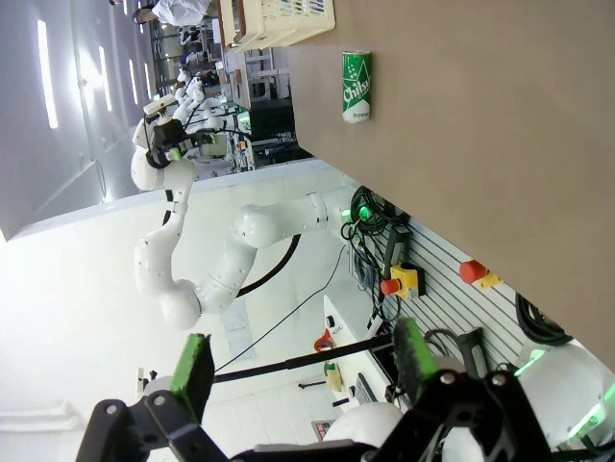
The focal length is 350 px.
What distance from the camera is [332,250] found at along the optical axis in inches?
89.12

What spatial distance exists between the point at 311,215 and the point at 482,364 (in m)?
0.611

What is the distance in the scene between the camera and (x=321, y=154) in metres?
0.934

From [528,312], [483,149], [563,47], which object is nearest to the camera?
[563,47]

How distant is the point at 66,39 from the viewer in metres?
2.620

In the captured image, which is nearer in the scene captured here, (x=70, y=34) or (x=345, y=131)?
(x=345, y=131)

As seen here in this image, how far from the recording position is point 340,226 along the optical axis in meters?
1.016

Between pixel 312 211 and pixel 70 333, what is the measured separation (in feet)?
6.465

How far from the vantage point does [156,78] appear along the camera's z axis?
7106 mm

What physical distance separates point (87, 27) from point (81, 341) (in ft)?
12.476

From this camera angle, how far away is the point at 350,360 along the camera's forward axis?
120.0 cm

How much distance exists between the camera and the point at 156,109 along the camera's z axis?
29.00 inches

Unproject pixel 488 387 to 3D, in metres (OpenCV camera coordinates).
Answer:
(0.065, 0.053, 0.103)

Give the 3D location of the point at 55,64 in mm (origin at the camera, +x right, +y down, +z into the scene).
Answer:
(-2446, -1692, 2427)

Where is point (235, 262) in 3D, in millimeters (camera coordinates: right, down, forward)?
(-196, 67, 947)

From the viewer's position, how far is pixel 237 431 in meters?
2.366

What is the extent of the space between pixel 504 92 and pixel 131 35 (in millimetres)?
7262

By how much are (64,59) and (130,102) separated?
2.756 meters

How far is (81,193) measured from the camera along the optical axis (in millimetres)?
2954

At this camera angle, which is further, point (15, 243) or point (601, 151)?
point (15, 243)

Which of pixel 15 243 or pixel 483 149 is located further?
pixel 15 243

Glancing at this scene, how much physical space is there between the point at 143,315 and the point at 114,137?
3.385 metres

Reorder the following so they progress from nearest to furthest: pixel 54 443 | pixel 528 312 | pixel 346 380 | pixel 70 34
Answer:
1. pixel 528 312
2. pixel 346 380
3. pixel 54 443
4. pixel 70 34
